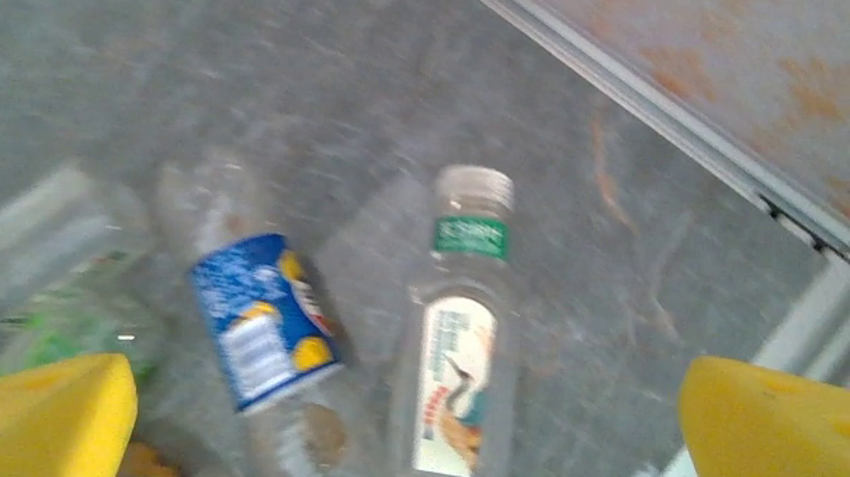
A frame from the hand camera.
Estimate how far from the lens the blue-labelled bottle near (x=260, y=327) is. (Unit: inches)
10.5
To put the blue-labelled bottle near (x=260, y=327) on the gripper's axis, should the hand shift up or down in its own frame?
down
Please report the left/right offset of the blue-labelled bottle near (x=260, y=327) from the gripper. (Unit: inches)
left by 2.8
